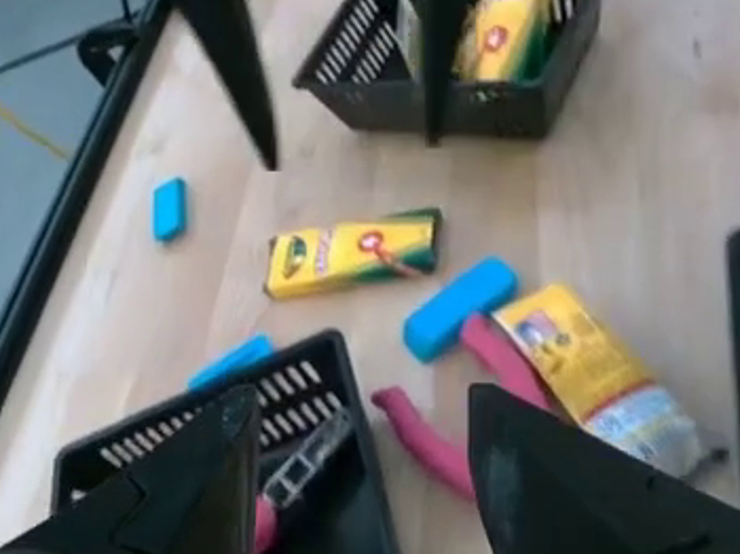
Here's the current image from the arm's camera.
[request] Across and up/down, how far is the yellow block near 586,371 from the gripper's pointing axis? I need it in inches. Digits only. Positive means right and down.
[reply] [4.0, 2.6]
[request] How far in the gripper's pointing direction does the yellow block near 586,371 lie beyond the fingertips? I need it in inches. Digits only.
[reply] 5.6
